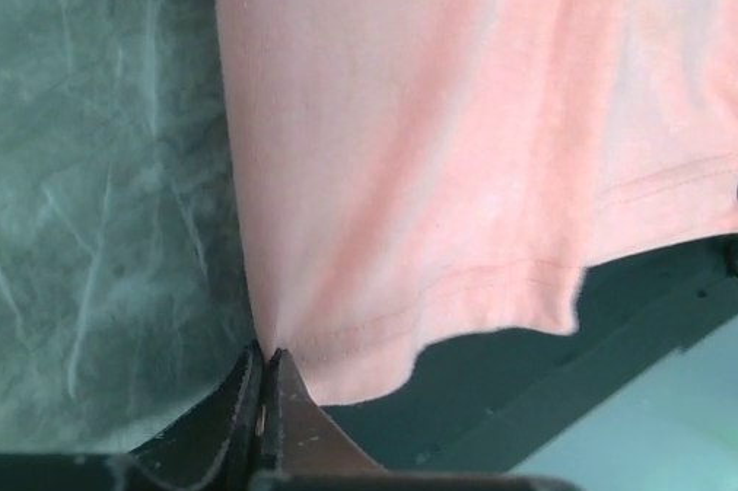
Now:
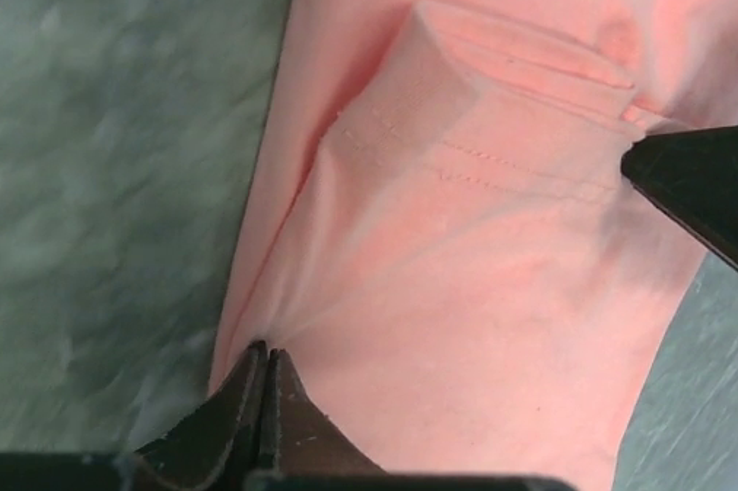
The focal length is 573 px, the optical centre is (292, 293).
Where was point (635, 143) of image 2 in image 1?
out of view
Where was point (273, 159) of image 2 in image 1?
moved
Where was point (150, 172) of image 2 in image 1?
moved
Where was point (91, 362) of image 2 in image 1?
moved
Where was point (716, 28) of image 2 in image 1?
out of view
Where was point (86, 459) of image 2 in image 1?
on the gripper
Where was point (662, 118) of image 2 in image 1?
out of view
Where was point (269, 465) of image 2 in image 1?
on the gripper
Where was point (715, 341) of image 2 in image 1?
out of view
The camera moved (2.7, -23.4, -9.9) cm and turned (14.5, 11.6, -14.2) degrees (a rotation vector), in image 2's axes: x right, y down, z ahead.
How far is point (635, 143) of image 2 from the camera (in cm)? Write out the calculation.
In image 1: out of view, so can't triangulate
Depth ≈ 19.1 cm
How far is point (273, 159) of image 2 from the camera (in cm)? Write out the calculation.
In image 1: it moved, so can't triangulate
Depth ≈ 13.4 cm
